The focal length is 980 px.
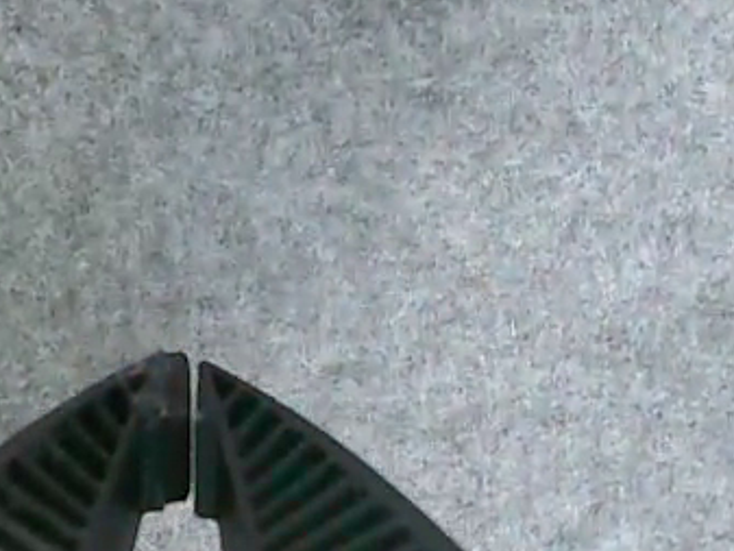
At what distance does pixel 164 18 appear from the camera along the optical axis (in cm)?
23.2

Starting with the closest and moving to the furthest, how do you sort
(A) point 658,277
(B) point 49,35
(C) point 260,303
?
(B) point 49,35
(C) point 260,303
(A) point 658,277

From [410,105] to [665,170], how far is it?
79 mm

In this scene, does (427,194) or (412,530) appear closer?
(412,530)

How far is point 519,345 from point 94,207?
0.407ft

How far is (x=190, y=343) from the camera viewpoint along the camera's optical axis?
0.820ft

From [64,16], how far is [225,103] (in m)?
0.044

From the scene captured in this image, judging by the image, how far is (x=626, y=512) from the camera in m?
0.305

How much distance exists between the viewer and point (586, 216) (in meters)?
0.282

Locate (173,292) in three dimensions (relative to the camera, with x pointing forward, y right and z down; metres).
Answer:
(0.246, -0.049, 0.005)

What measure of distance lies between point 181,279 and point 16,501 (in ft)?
0.494

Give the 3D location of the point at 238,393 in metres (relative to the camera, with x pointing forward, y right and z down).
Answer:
(0.125, -0.016, 0.015)

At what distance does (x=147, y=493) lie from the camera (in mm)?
119

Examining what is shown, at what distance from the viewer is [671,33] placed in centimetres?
27.9

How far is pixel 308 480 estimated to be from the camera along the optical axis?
0.109 meters

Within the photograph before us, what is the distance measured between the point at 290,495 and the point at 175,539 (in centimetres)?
16.5

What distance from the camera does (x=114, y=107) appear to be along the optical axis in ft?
0.761

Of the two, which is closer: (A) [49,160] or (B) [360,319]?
(A) [49,160]

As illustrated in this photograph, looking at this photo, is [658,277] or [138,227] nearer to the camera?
[138,227]

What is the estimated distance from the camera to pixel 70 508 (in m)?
0.099

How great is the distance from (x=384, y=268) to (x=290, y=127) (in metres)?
0.046

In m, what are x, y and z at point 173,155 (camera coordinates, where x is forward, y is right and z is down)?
(0.239, -0.048, -0.030)

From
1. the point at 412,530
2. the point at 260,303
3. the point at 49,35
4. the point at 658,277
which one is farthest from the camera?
the point at 658,277
